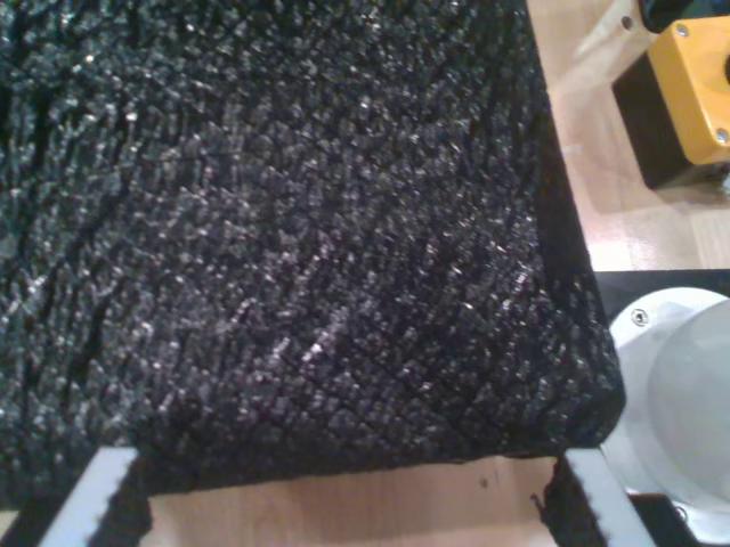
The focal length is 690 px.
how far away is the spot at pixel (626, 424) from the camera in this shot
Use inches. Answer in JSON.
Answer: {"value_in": 12.8}
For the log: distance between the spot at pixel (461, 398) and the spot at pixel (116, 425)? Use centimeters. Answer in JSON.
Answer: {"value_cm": 11.0}
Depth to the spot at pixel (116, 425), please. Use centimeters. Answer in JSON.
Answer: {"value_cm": 21.1}
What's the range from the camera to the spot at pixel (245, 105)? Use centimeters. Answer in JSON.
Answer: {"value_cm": 25.1}
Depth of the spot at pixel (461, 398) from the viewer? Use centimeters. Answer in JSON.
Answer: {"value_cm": 23.4}
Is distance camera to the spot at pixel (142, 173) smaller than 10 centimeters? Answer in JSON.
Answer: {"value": false}
